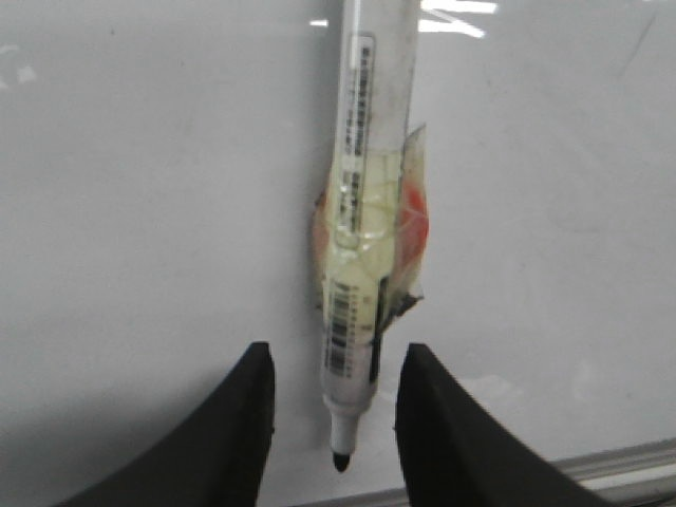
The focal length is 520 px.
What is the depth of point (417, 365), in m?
0.111
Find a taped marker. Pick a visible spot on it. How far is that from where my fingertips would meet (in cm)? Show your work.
Where the fingertips would meet: pixel (336, 380), depth ≈ 11.6 cm
Taped marker: pixel (364, 212), depth ≈ 11.3 cm
Ahead = object depth - fingertip depth = 11.3 - 11.6 = -0.3 cm
Right of the fingertips ≈ 0.6 cm
Down from the fingertips ≈ -3.7 cm
Total distance = √(ahead² + right² + down²) = √((-0.3)² + 0.6² + (-3.7)²) = 3.8 cm
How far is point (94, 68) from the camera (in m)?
0.122
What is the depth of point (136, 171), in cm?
12.9
